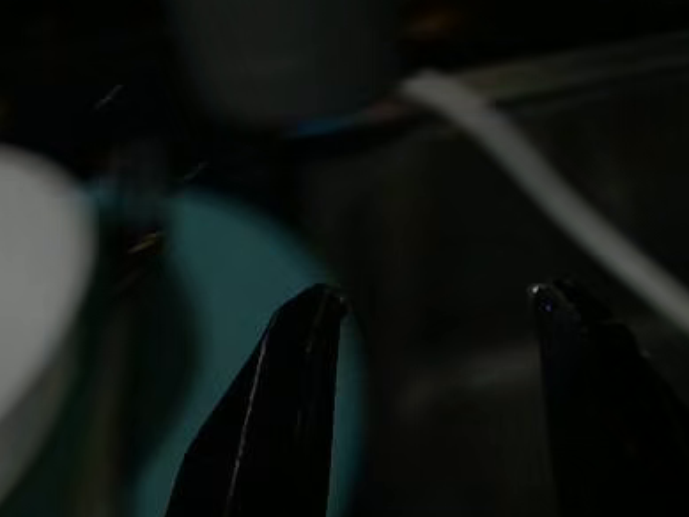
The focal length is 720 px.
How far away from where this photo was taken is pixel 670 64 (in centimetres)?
35.7

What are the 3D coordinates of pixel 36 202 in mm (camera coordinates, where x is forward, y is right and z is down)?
(218, -91, -17)

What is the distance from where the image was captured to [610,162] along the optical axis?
374 millimetres

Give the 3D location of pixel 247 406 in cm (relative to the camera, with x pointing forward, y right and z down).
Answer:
(7.8, -1.0, 1.5)

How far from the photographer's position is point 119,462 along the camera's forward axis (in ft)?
0.61

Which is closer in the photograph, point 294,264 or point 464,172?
point 294,264

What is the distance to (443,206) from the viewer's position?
0.36m

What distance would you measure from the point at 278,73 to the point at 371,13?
46 millimetres

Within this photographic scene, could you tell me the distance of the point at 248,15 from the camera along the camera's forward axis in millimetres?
284

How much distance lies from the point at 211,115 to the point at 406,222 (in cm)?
10.7

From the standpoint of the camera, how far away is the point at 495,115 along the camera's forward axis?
1.164ft

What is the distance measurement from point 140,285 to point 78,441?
0.181 feet

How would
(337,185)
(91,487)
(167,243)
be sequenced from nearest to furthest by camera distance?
1. (91,487)
2. (167,243)
3. (337,185)

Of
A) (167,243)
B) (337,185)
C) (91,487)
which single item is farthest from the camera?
(337,185)

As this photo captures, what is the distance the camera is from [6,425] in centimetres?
16.6

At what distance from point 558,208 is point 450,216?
5.6cm

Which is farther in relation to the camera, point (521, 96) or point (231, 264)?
point (521, 96)

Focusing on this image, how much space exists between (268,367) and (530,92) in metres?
0.31

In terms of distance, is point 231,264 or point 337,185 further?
point 337,185

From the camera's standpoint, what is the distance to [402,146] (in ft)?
1.13

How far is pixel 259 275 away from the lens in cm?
22.6

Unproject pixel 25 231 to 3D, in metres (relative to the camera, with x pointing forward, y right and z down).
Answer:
(0.217, -0.093, -0.008)

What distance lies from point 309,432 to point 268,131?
0.25 metres
